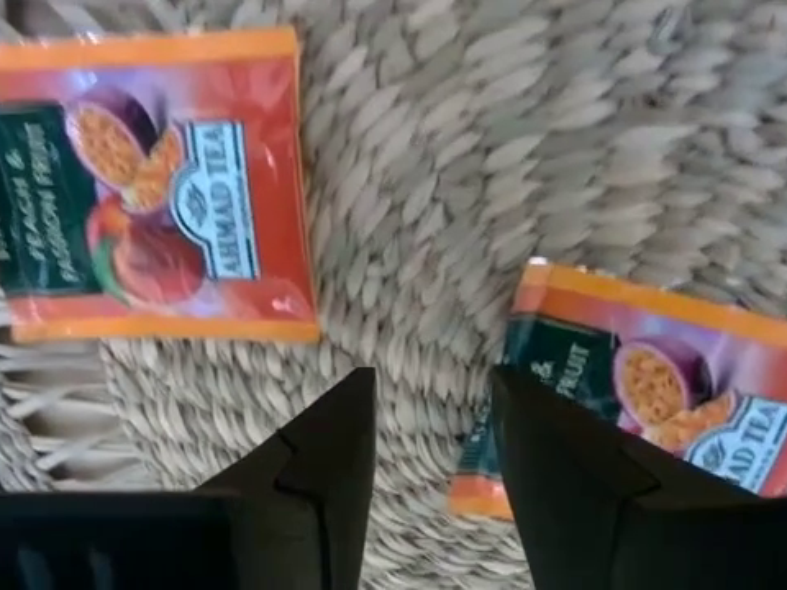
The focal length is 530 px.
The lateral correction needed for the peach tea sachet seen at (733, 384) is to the right.
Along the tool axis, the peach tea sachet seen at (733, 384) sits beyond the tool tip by 0.8 centimetres.
